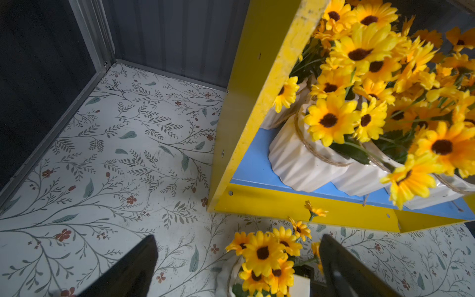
Suppose the left side of the image were blacked out. Would the twine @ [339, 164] be hidden? -> no
Which direction, left or right, do you sweep the twine to get it closer to the gripper, as the camera sees it? -> left
